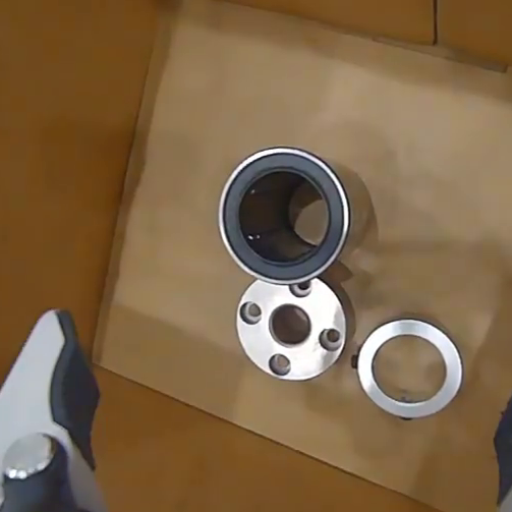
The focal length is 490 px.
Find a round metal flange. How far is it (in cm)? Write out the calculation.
Position in the image: (405, 328)
Edge pixels: (373, 331), (447, 405)
Size in the image = √((447 − 373)² + (405 − 331)²) = 105 px
Real size ≈ 5.1 cm
Distance from the camera = focal length × real size ÷ size in the image = 490 × 5.1 ÷ 105 = 23.8 cm
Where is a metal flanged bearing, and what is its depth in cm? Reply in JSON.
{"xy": [288, 328], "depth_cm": 24.8}
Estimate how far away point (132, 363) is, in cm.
29.5
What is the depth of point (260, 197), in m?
0.20
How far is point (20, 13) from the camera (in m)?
0.18
